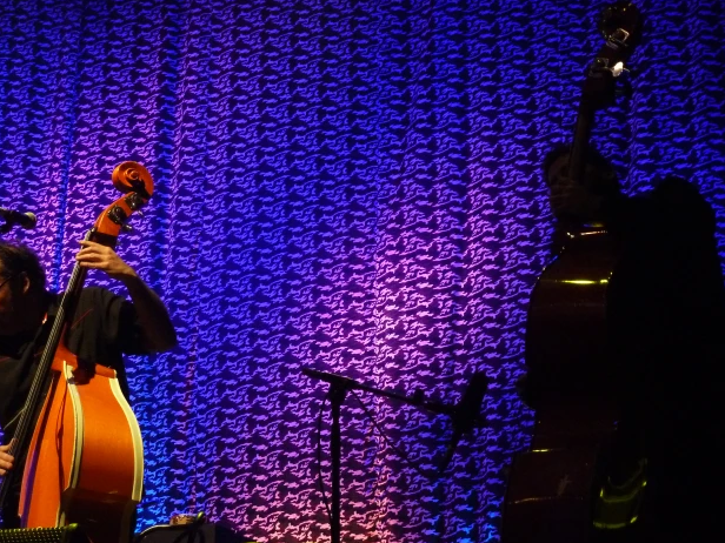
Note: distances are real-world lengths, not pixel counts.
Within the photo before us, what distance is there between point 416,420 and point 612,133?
54.4 inches

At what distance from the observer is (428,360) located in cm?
375

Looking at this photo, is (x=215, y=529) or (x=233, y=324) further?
(x=233, y=324)

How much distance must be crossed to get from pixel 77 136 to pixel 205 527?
81.0 inches

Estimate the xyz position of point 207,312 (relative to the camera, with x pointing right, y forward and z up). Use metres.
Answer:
(-0.69, 4.09, -0.18)

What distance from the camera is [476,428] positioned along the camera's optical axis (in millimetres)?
3625

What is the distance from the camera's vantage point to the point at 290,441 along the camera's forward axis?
389 centimetres

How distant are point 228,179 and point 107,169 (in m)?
0.62

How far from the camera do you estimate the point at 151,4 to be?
4.54 metres

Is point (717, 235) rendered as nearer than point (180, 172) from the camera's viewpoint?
Yes

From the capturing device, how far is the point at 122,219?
9.97ft

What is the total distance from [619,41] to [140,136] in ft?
8.35

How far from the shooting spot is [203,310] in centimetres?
410

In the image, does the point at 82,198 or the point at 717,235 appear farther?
the point at 82,198

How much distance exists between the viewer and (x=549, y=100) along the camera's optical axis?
382 cm

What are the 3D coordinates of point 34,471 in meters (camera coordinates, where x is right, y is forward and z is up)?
(-0.96, 2.71, -0.59)

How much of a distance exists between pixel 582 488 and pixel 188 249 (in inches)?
99.7

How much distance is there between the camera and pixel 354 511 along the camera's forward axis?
3.74 m

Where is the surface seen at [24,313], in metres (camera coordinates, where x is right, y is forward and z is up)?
(-1.21, 3.30, -0.15)

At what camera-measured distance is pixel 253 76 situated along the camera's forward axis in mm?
4317

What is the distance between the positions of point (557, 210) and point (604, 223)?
0.13 m
